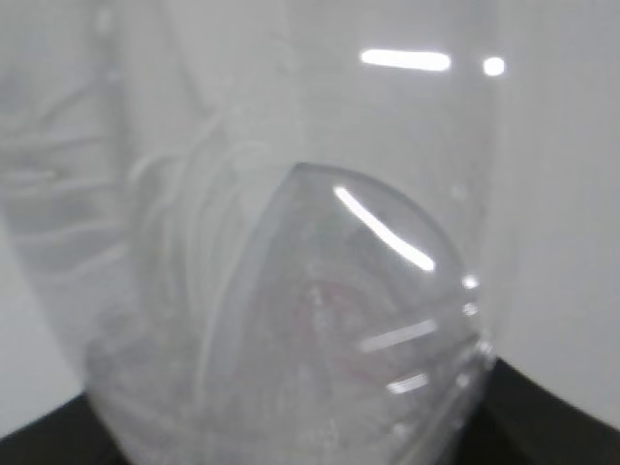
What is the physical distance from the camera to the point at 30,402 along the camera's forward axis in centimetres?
32.3

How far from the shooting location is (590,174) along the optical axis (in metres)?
0.298

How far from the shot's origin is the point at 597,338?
0.290m

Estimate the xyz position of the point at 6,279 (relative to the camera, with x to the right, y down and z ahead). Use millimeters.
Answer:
(-207, 44, 325)

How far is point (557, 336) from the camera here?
0.286 metres

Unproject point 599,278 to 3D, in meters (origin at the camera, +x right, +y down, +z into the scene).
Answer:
(0.176, 0.039, 0.294)

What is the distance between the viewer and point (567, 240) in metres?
0.294

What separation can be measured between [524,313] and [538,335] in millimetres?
15

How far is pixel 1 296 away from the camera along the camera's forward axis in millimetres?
328

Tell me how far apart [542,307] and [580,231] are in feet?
0.178

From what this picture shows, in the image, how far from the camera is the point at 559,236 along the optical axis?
0.964 ft

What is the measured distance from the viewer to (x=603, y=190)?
0.982ft

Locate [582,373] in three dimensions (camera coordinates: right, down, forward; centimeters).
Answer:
(16.1, 9.4, 28.5)

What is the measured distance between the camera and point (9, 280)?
0.325 meters
